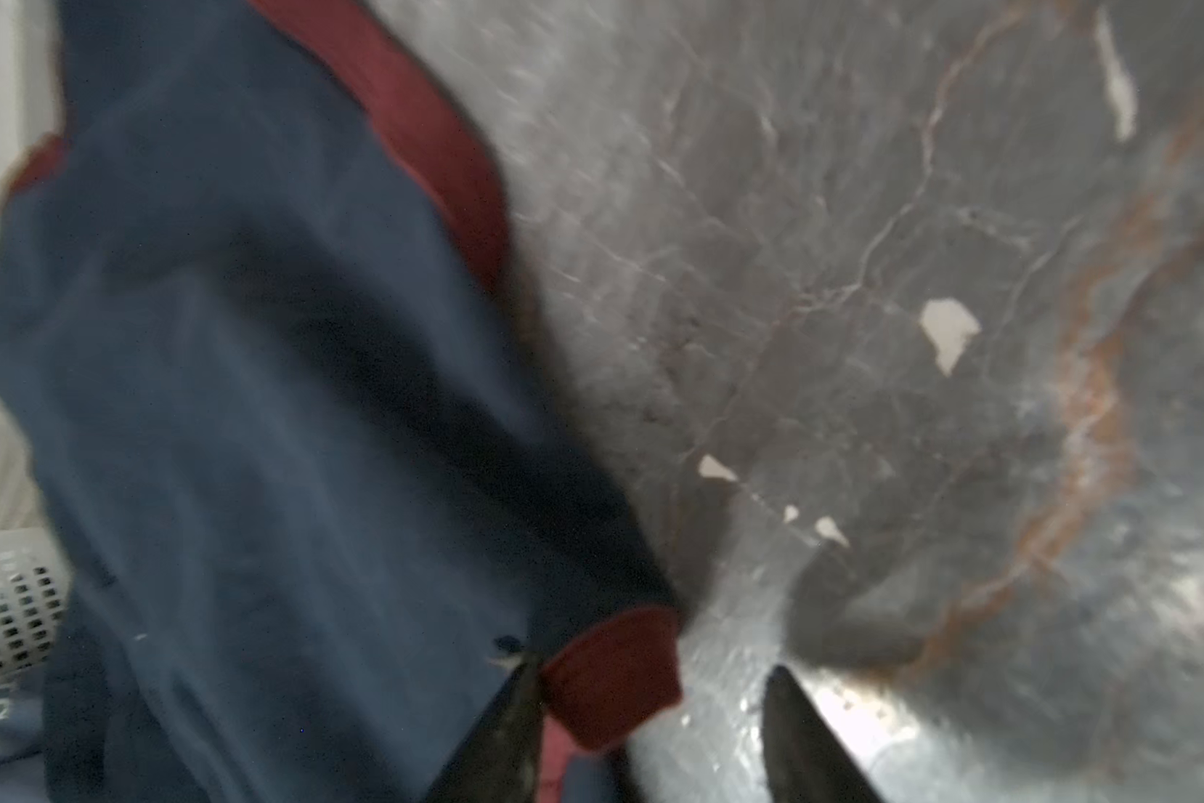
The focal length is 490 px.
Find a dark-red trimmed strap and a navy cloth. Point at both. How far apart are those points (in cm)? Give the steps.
Dark-red trimmed strap: pixel (302, 2), depth ≈ 12.8 cm
Navy cloth: pixel (307, 317), depth ≈ 13.2 cm
Difference across the image ≈ 7.7 cm
Depth difference = 13.2 - 12.8 = 0.4 cm
Straight-line distance = sqrt(difference across the image^2 + depth difference^2) = sqrt(7.7^2 + 0.4^2) = 7.7 cm
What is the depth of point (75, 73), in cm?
17.1
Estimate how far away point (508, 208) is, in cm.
11.5
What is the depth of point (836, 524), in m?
0.091
